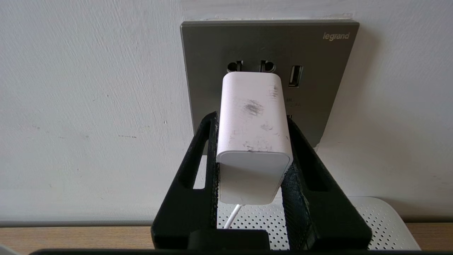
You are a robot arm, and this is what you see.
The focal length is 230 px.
**Question:** Ignore everything else; how wide is the white adapter (centimeters)?
**Answer:** 2.9 centimeters

**Question:** how long the white adapter in real life
[centimeters]
**Answer:** 6.9 centimeters

**Question:** which one closer to camera, the dark grey wall socket or the white adapter?
**Answer:** The white adapter

